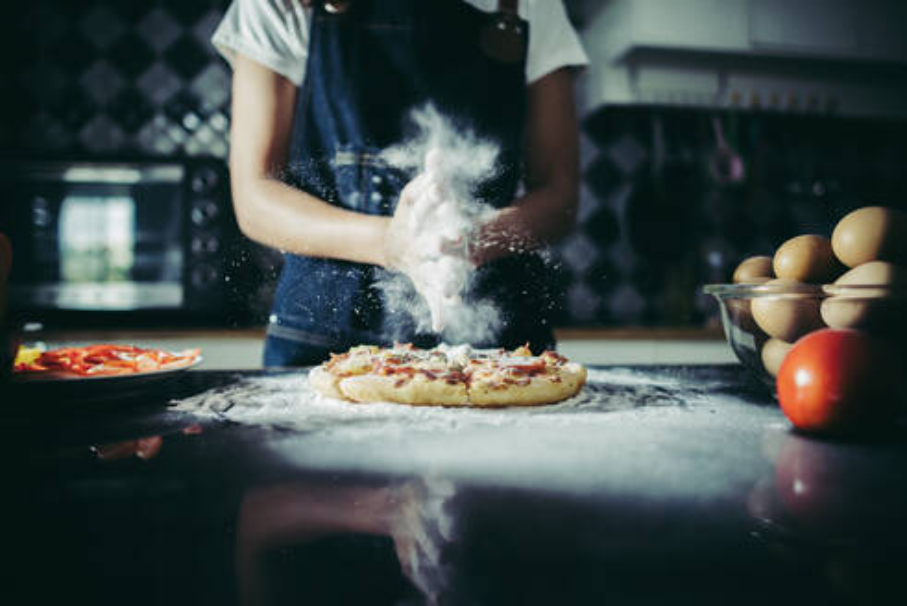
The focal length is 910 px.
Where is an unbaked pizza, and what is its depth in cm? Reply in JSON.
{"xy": [449, 377], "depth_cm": 77.6}
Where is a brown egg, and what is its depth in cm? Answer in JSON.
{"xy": [787, 313], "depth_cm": 73.5}
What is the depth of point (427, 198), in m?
0.908
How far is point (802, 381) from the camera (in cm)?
65.1
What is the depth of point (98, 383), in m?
0.741
